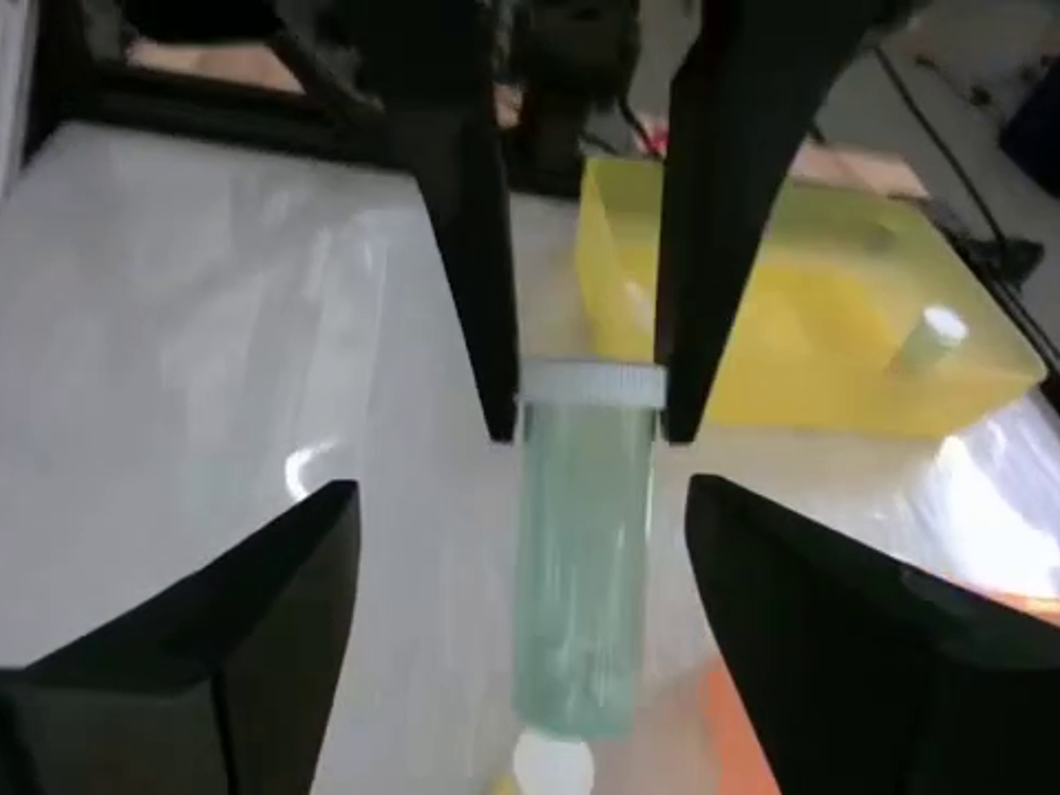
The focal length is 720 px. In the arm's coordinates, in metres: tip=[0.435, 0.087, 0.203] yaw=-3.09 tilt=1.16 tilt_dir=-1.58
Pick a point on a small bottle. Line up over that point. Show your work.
Small bottle: pixel (590, 400)
Where the gripper would land: (508, 608)
Error right in the picture ≈ 0.009 m
Error up in the picture ≈ 0.024 m
Picture right, in the arm's axes = (cos(yaw), sin(yaw)) = (cos(-3.09), sin(-3.09)) = (-0.999, -0.052)
Picture up, in the arm's axes = (-sin(yaw), cos(yaw)) = (0.052, -0.999)
Move = error right * picture right + error up * picture up = 0.009 * (-0.999, -0.052) + 0.024 * (0.052, -0.999) = (-0.008, -0.024) m
Target = tip + move = (0.435, 0.087) + (-0.008, -0.024) = (0.427, 0.063) m
Length of the move = sqrt((-0.008)^2 + (-0.024)^2) = 0.025 m
Lined up already (within 0.02 m)? 0.025 >= 0.02, so no
